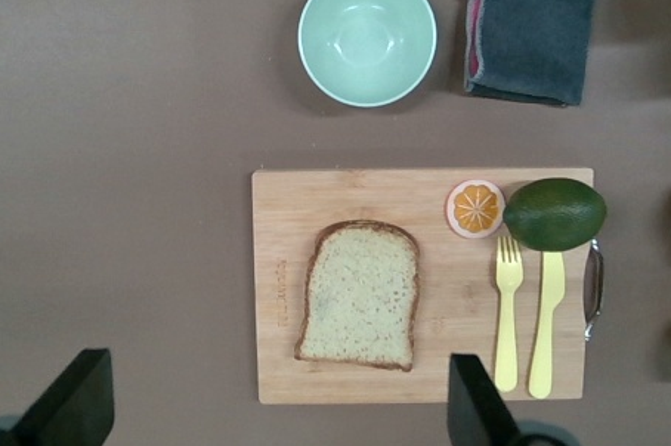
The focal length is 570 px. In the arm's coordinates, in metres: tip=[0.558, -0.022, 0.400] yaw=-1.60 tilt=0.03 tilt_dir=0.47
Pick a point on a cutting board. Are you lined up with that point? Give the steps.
Cutting board: pixel (294, 201)
Spot straight below the gripper: (313, 184)
Error right in the picture ≈ -0.019 m
Error up in the picture ≈ -0.017 m
Picture right, in the arm's axes = (cos(yaw), sin(yaw)) = (cos(-1.60), sin(-1.60)) = (-0.029, -1.000)
Picture up, in the arm's axes = (-sin(yaw), cos(yaw)) = (1.000, -0.029)
Move = error right · picture right + error up · picture up = -0.019 · (-0.029, -1.000) + (-0.017) · (1.000, -0.029) = (-0.016, 0.019) m
New position = tip + move = (0.558, -0.022) + (-0.016, 0.019) = (0.542, -0.003) m
Length of the move = √((-0.016)² + 0.019²) = 0.025 m
Lined up (within 0.02 m)? 0.025 ≥ 0.02, so no
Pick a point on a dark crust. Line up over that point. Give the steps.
Dark crust: pixel (334, 229)
Spot straight below the gripper: (313, 184)
Error right in the picture ≈ 0.020 m
Error up in the picture ≈ -0.042 m
Picture right, in the arm's axes = (cos(yaw), sin(yaw)) = (cos(-1.60), sin(-1.60)) = (-0.029, -1.000)
Picture up, in the arm's axes = (-sin(yaw), cos(yaw)) = (1.000, -0.029)
Move = error right · picture right + error up · picture up = 0.020 · (-0.029, -1.000) + (-0.042) · (1.000, -0.029) = (-0.043, -0.019) m
New position = tip + move = (0.558, -0.022) + (-0.043, -0.019) = (0.515, -0.041) m
Length of the move = √((-0.043)² + (-0.019)²) = 0.047 m
Lined up before the move (within 0.02 m)? 0.047 ≥ 0.02, so no
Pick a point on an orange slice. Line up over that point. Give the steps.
Orange slice: pixel (475, 201)
Spot straight below the gripper: (313, 184)
Error right in the picture ≈ 0.155 m
Error up in the picture ≈ -0.016 m
Picture right, in the arm's axes = (cos(yaw), sin(yaw)) = (cos(-1.60), sin(-1.60)) = (-0.029, -1.000)
Picture up, in the arm's axes = (-sin(yaw), cos(yaw)) = (1.000, -0.029)
Move = error right · picture right + error up · picture up = 0.155 · (-0.029, -1.000) + (-0.016) · (1.000, -0.029) = (-0.020, -0.155) m
New position = tip + move = (0.558, -0.022) + (-0.020, -0.155) = (0.538, -0.177) m
Length of the move = √((-0.020)² + (-0.155)²) = 0.156 m
Lined up before the move (within 0.02 m)? 0.156 ≥ 0.02, so no
